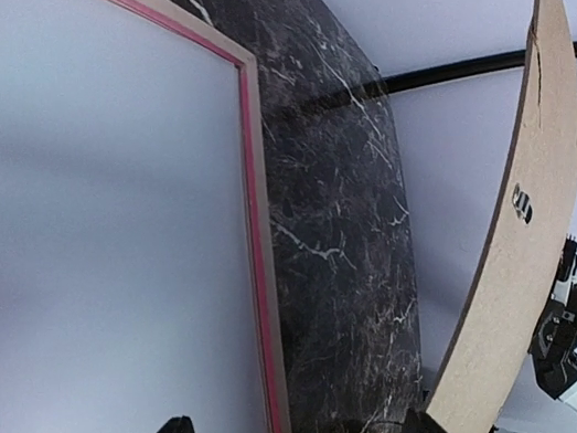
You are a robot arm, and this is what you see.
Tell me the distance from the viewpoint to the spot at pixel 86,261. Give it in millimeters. About 150 mm.
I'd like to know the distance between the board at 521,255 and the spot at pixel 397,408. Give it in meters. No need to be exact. Just about 0.48 m.
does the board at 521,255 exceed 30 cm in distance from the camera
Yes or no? No.
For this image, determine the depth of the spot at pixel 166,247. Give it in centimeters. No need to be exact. Close to 19 cm.
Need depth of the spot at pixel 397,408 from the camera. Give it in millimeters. The camera is 528 mm from the spot at pixel 397,408.
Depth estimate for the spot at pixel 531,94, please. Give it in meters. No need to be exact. The depth is 0.11 m.
